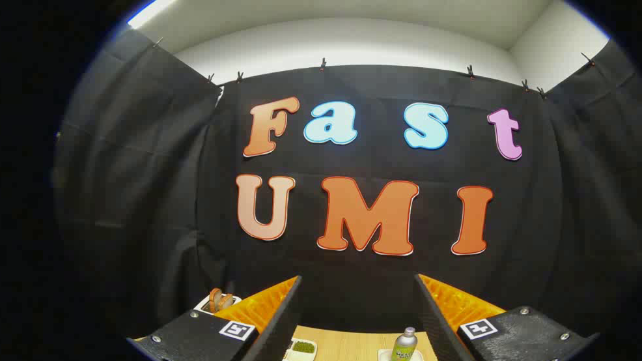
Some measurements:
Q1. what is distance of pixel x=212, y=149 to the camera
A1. Approximately 1066 mm.

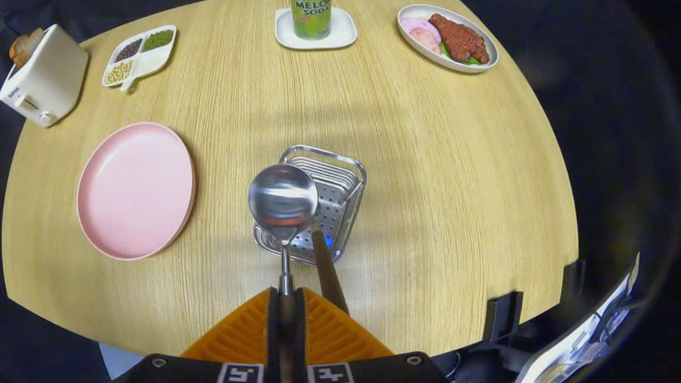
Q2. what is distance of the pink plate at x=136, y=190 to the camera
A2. Approximately 283 mm.

